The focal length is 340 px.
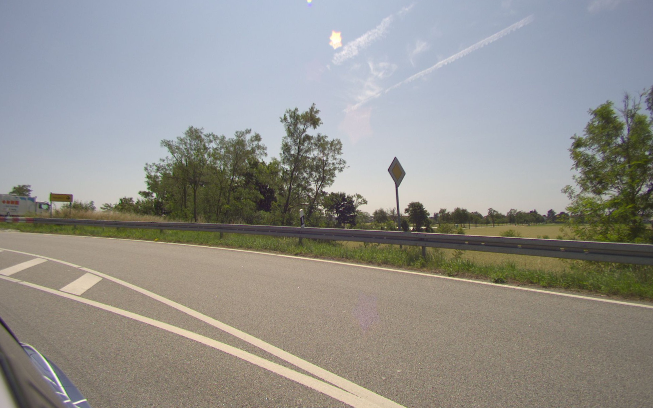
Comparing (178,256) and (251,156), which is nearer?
(178,256)

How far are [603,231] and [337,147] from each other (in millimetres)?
11599

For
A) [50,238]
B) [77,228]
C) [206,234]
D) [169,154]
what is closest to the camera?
[206,234]

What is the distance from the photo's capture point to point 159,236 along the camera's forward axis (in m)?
14.3

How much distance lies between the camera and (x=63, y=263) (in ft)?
29.7

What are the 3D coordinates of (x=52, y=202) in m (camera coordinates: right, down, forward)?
(-17.46, 0.00, 22.02)

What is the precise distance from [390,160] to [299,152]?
10.6 metres

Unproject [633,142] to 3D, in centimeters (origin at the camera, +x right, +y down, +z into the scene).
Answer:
(1001, -187, 1089)

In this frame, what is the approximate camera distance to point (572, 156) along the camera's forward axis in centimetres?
1363

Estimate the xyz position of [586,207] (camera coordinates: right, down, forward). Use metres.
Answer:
(8.81, 0.14, 11.27)

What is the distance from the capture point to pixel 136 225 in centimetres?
1589

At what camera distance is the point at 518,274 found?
2860cm

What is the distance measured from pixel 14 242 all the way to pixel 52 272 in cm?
1037

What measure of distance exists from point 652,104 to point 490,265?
8.65 m

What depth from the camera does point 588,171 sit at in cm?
1385

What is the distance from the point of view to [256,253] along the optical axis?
10084 millimetres

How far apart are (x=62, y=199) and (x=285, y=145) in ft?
51.6

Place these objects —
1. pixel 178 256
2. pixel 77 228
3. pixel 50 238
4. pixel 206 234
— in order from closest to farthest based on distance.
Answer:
pixel 178 256 → pixel 206 234 → pixel 50 238 → pixel 77 228

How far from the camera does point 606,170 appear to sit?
12753mm

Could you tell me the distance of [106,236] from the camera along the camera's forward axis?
16276mm

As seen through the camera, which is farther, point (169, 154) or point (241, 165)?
point (169, 154)

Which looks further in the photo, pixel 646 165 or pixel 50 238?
pixel 50 238

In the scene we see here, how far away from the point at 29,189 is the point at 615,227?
252ft
